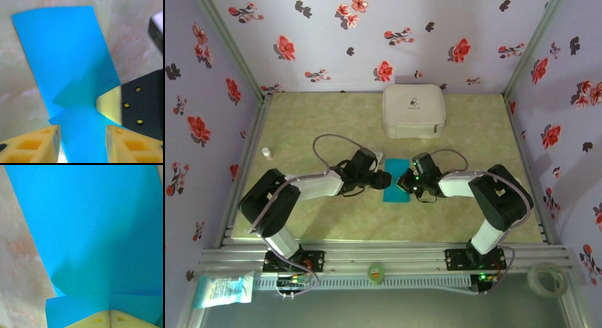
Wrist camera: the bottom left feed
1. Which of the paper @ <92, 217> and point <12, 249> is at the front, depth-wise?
The paper @ <92, 217>.
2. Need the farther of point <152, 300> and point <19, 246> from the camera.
Point <19, 246>.
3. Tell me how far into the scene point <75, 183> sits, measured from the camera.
8.4cm.
